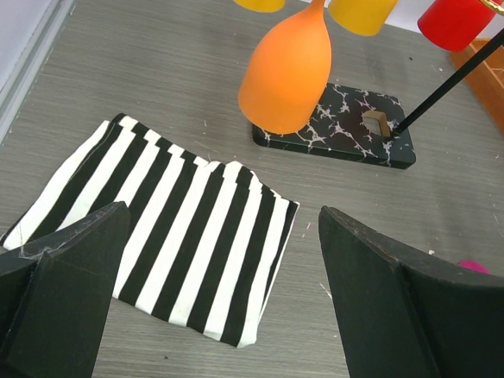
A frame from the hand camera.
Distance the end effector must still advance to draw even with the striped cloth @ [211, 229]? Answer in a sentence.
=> The remaining forward travel before the fingers are even with the striped cloth @ [211, 229] is 12.5 cm.
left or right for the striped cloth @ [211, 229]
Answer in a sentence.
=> From the hand's current position, the striped cloth @ [211, 229] is to the left.
